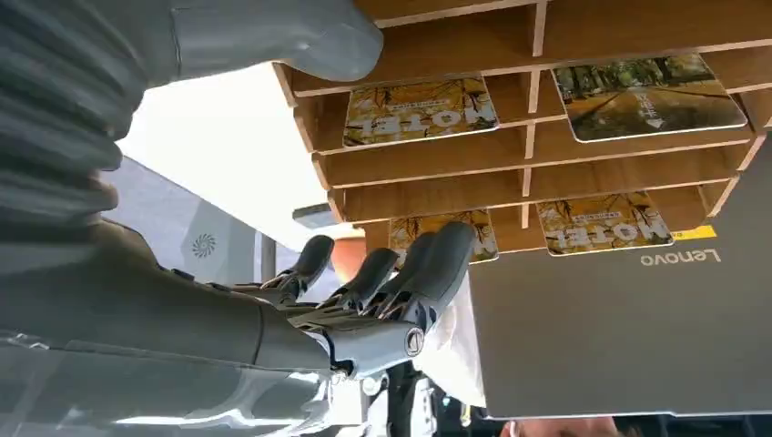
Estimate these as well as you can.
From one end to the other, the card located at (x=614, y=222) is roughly 5.3 centimeters.
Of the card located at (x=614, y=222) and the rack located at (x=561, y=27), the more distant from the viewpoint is the card.
